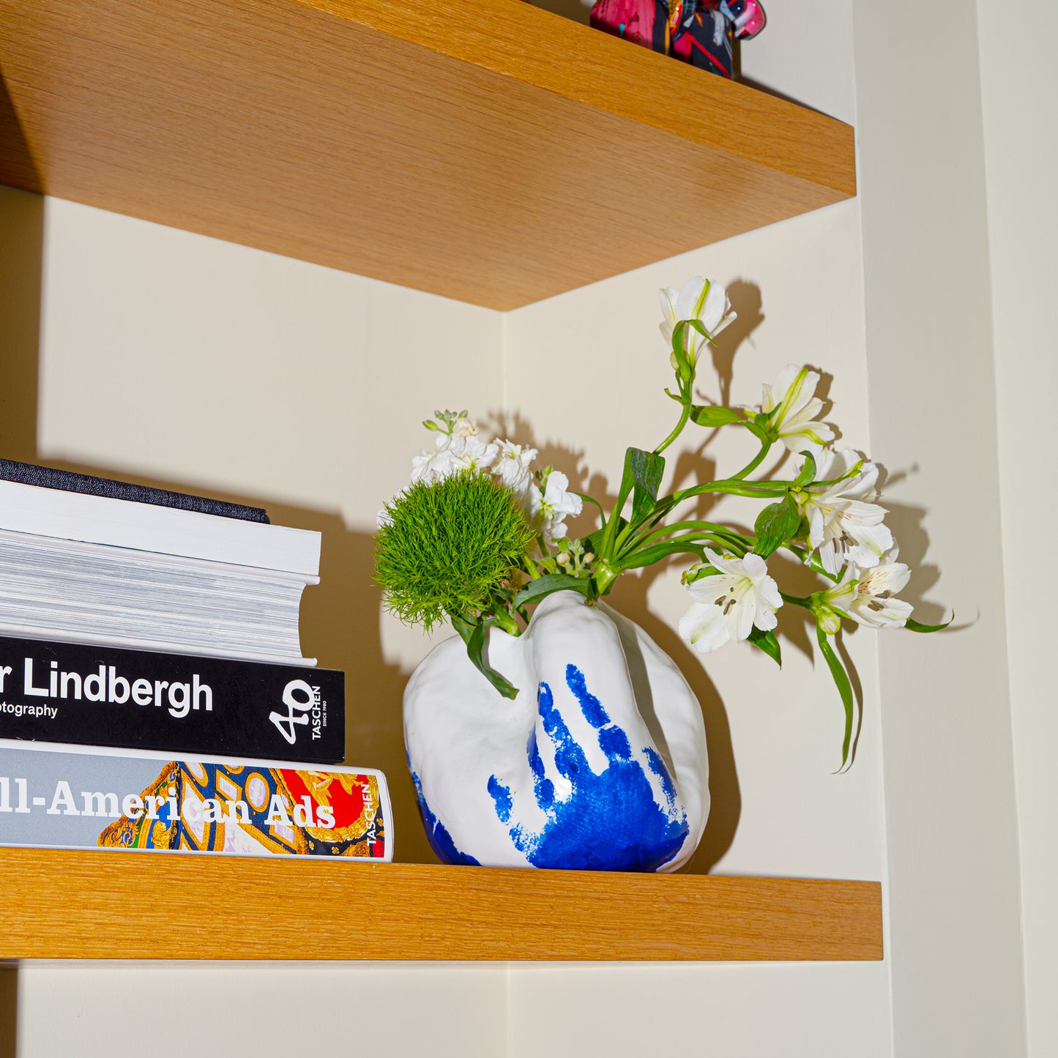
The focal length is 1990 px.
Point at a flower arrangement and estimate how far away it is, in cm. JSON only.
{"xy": [532, 553], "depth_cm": 97.3}
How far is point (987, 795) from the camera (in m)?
0.99
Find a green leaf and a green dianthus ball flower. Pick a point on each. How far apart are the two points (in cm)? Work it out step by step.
Green leaf: at (841, 690), depth ≈ 92.4 cm
Green dianthus ball flower: at (449, 546), depth ≈ 89.2 cm
Gap across the image ≈ 19.3 cm
Depth gap = 92.4 − 89.2 = 3.2 cm
Total distance = √(gap across the image² + depth gap²) = √(19.3² + 3.2²) = 19.6 cm
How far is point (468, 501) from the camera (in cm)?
90.1
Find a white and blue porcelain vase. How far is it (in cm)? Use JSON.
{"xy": [559, 748], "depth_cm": 87.5}
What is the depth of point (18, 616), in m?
0.78
